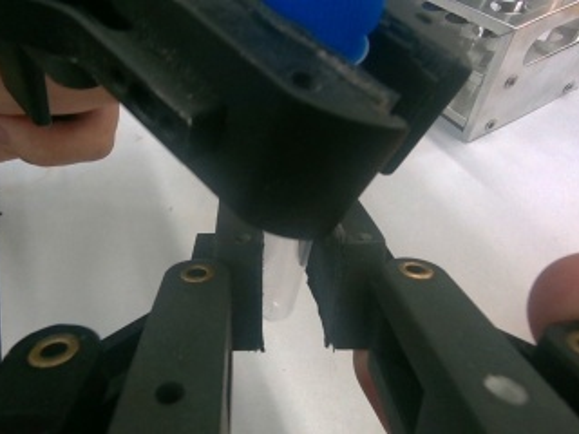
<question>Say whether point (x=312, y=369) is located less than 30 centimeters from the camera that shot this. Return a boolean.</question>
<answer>True</answer>
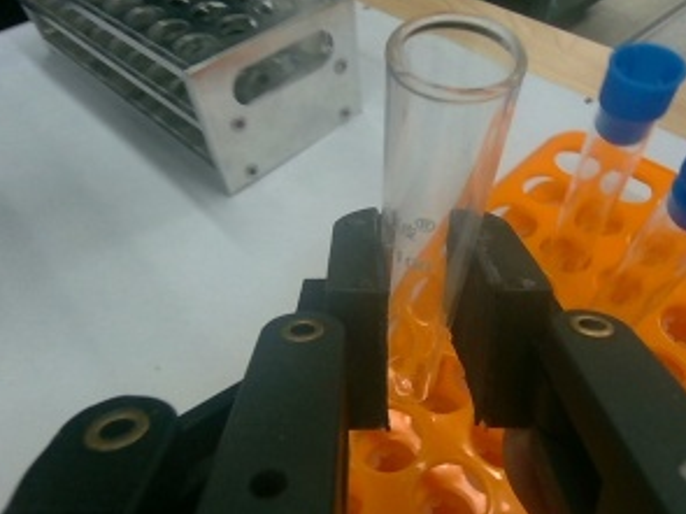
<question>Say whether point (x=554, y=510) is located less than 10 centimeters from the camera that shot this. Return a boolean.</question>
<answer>True</answer>
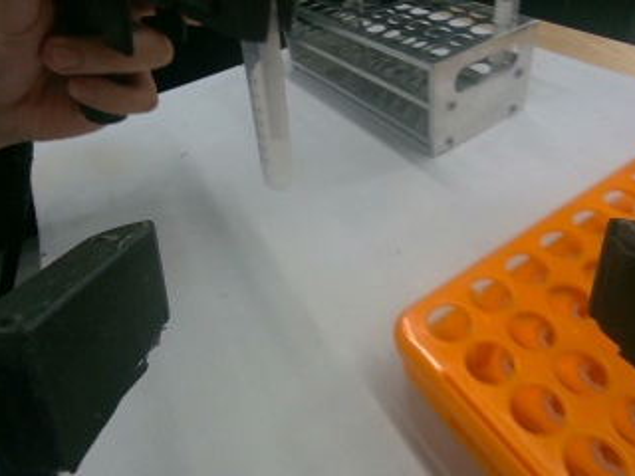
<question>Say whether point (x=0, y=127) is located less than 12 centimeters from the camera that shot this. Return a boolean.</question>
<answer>False</answer>
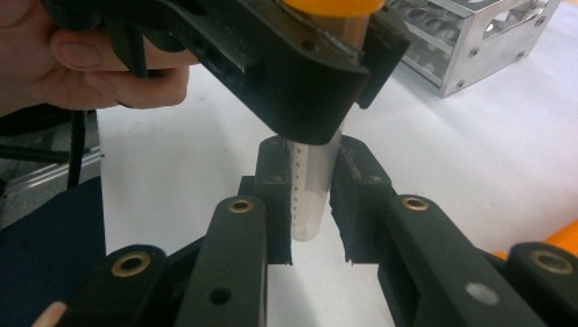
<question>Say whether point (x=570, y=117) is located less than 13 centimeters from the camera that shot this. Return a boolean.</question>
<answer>False</answer>
